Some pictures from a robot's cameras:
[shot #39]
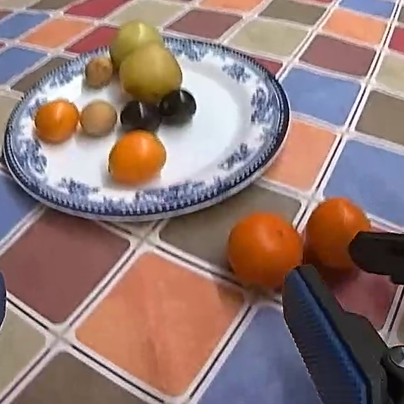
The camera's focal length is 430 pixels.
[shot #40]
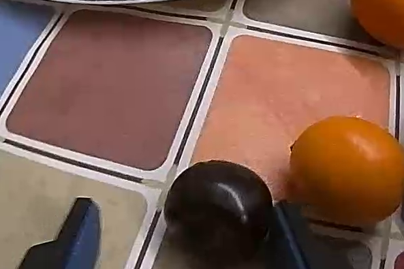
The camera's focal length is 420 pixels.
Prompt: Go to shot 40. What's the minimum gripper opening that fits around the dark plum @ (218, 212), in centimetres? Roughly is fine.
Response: 3 cm

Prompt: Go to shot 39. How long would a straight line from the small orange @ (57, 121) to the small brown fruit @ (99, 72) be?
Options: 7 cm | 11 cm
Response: 7 cm

